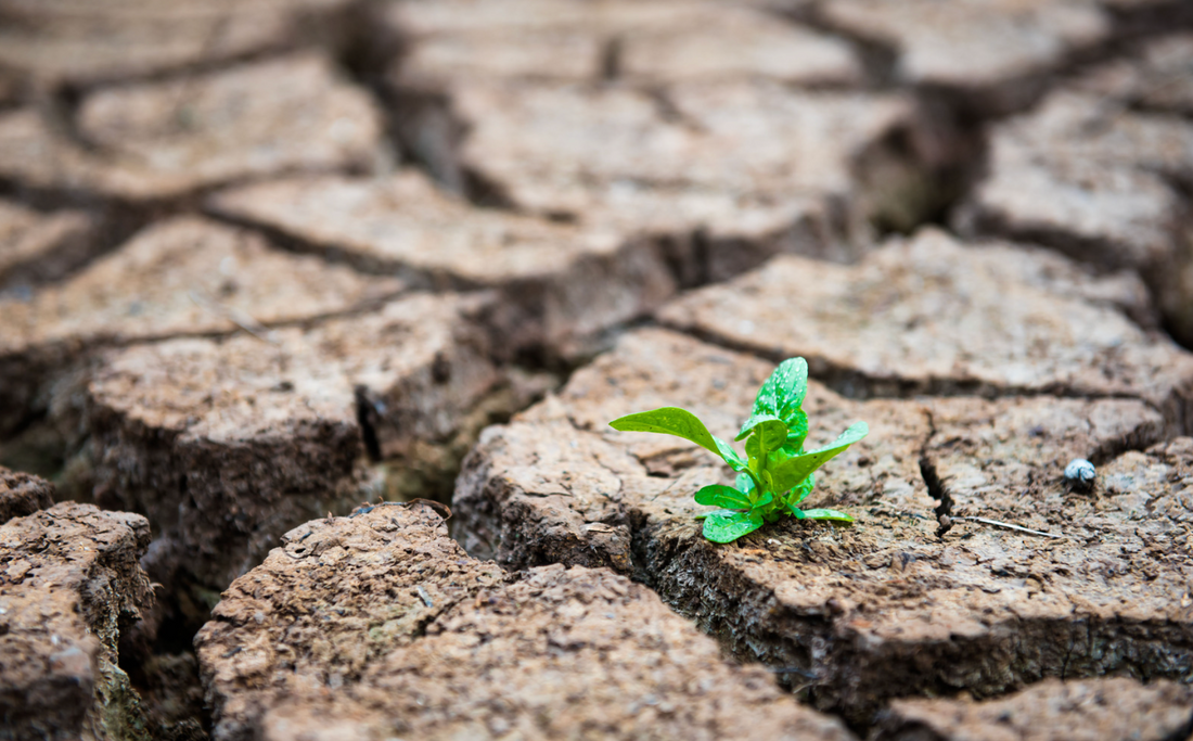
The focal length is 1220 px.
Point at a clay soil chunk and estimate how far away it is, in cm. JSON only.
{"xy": [688, 160], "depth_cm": 46.5}
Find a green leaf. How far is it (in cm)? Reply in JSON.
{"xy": [671, 426], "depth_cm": 28.3}
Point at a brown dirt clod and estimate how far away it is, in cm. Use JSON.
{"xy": [467, 648], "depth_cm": 26.3}
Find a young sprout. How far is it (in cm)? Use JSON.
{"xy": [764, 456], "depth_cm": 28.2}
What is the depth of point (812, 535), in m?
0.286
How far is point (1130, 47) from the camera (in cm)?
58.0
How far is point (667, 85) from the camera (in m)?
0.531
